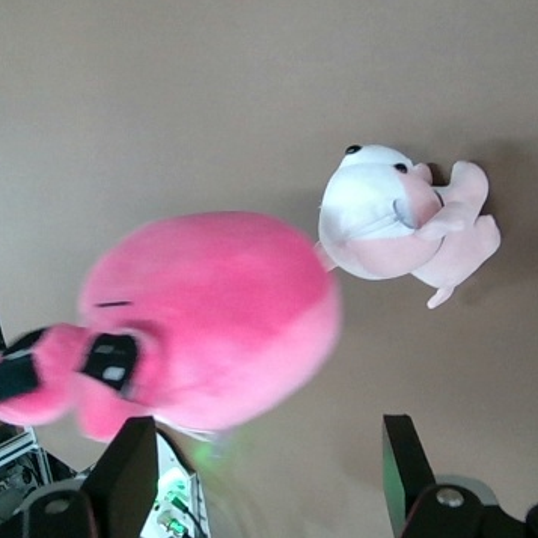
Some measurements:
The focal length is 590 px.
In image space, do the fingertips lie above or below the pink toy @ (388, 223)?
In the image, the fingertips are below the pink toy @ (388, 223).
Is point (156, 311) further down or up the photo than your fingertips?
Point (156, 311) is further up in the photo.
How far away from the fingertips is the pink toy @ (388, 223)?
About 0.30m from the pink toy @ (388, 223).
